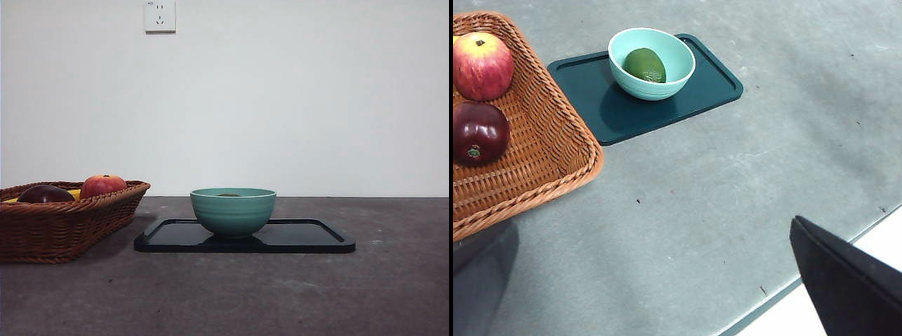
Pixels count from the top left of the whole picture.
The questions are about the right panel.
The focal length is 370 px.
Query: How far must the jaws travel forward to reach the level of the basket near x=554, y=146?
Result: 28.5 centimeters
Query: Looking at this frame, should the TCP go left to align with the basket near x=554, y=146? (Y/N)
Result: Y
